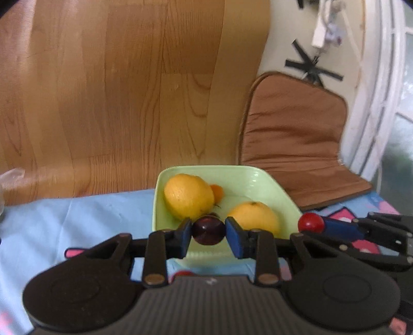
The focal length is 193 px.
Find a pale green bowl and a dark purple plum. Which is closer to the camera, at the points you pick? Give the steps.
Pale green bowl: pixel (254, 173), depth ≈ 31.4 cm
Dark purple plum: pixel (209, 230), depth ≈ 14.6 cm
Comparison: 14.6 < 31.4
Answer: dark purple plum
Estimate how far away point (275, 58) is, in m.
0.32
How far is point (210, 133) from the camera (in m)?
0.37
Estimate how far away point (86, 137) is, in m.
0.28
